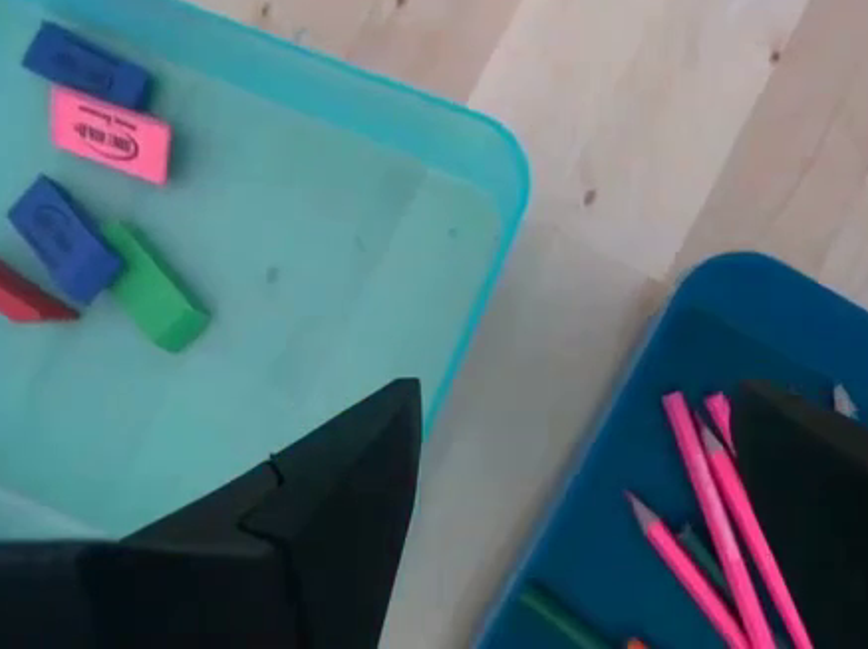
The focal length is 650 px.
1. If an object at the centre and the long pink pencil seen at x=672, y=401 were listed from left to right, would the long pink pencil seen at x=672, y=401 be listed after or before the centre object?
after
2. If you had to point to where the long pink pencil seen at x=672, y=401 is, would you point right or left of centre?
right
